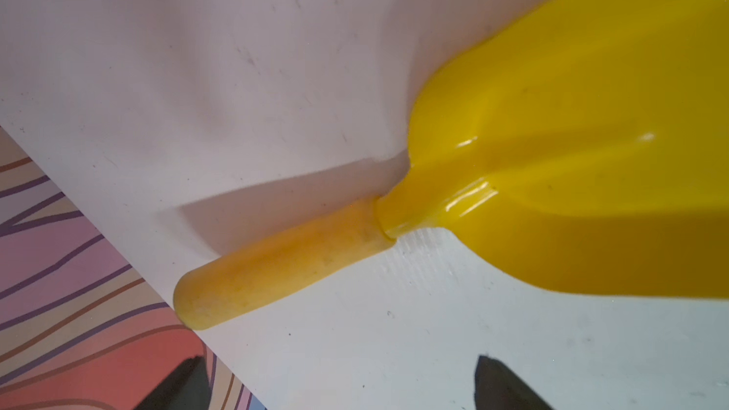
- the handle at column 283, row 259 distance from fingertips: 41 mm
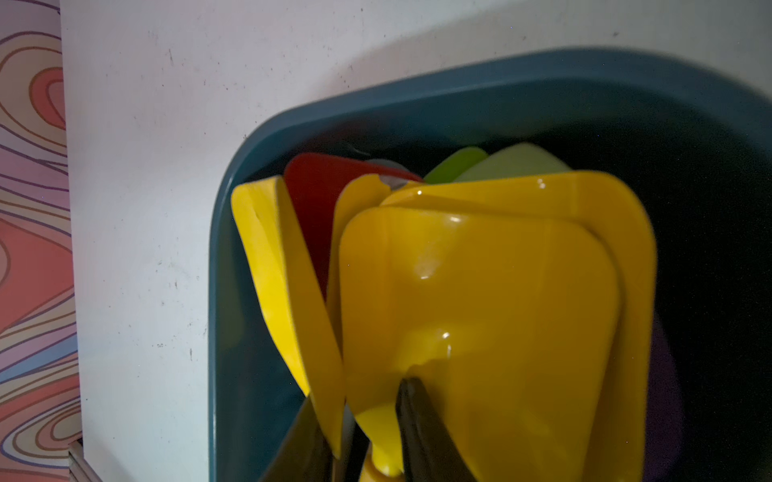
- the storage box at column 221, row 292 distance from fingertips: 79 mm
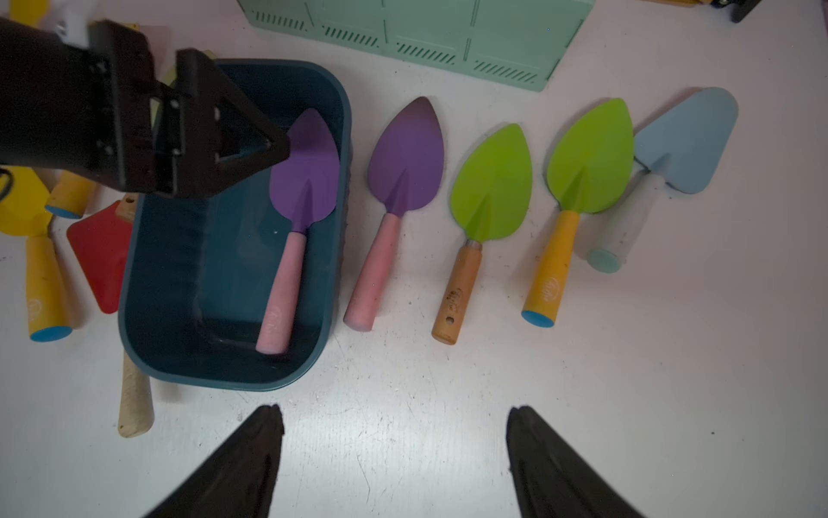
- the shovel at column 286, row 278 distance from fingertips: 202 mm
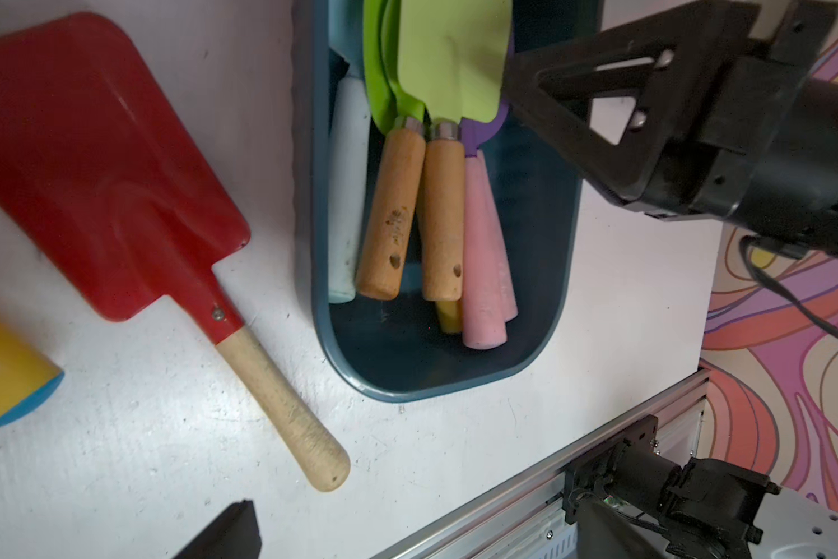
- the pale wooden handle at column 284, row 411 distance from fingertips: 105 mm
